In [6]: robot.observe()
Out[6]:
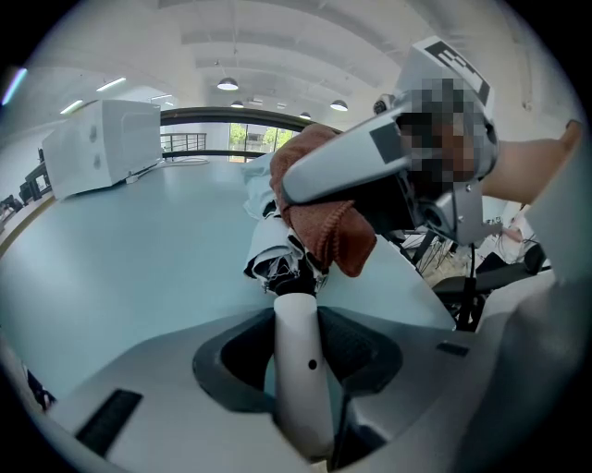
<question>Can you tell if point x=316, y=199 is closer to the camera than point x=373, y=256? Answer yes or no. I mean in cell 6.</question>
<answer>Yes</answer>
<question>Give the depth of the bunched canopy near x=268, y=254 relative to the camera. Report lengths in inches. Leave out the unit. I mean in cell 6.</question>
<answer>4.1</answer>
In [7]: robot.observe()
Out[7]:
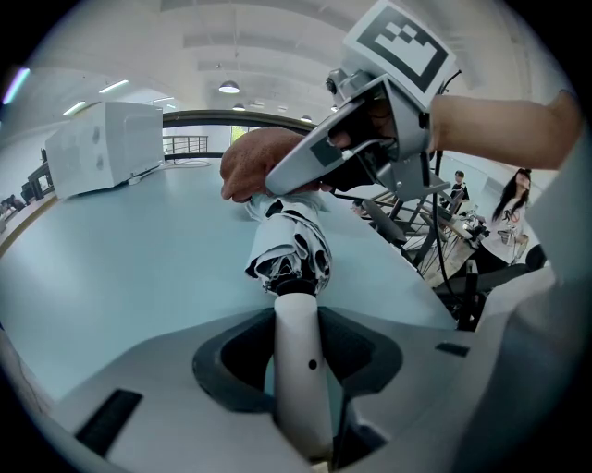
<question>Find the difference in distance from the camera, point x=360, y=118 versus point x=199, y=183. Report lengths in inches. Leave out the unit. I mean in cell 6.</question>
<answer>137.7</answer>
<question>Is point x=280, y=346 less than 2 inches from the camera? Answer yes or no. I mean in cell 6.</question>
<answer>No</answer>
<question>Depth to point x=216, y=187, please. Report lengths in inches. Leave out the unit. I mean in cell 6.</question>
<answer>12.0</answer>
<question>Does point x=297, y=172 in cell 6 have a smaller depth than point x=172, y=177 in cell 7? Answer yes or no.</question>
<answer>Yes</answer>
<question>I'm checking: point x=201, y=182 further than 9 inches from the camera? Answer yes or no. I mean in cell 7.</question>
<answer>Yes</answer>
